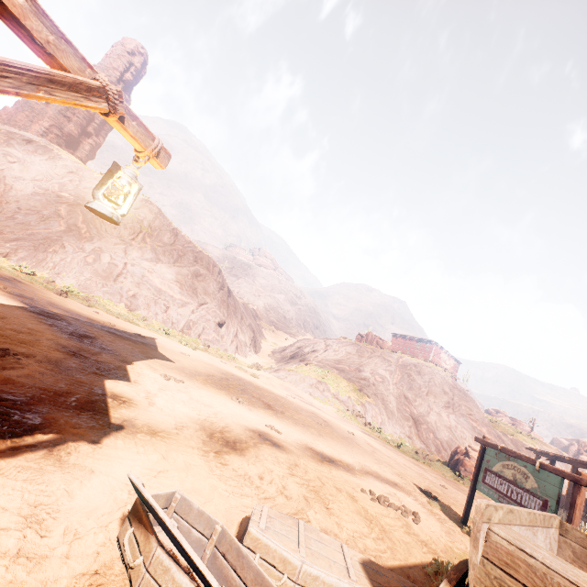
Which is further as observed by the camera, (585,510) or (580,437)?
(580,437)

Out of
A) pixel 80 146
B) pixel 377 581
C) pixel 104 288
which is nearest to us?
pixel 377 581

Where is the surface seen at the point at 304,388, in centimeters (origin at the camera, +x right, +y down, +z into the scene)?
(93, 770, 2380)

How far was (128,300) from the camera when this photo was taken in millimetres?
24703

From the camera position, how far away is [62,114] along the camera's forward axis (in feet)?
152

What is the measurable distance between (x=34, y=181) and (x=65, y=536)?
1612 inches

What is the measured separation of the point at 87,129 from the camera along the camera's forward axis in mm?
49344

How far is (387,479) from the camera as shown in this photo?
909cm

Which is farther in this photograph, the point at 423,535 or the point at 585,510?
the point at 585,510

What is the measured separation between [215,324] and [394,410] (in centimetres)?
1887

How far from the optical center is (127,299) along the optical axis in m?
24.7

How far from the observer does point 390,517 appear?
5.77 m

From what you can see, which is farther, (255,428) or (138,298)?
(138,298)

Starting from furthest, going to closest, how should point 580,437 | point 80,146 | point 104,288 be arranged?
point 580,437 → point 80,146 → point 104,288

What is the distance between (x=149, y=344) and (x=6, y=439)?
39.2ft

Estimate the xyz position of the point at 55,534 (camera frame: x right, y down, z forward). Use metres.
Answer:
(-1.89, 1.91, 2.33)

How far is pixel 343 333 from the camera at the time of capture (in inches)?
3135

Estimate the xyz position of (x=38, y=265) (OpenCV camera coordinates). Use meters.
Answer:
(-18.56, -2.03, 21.33)

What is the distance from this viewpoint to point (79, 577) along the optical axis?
209cm

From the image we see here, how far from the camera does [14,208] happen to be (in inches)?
1043

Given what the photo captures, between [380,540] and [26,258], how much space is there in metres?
27.1

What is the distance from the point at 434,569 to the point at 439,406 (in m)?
27.2

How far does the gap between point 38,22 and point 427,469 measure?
19.2 meters
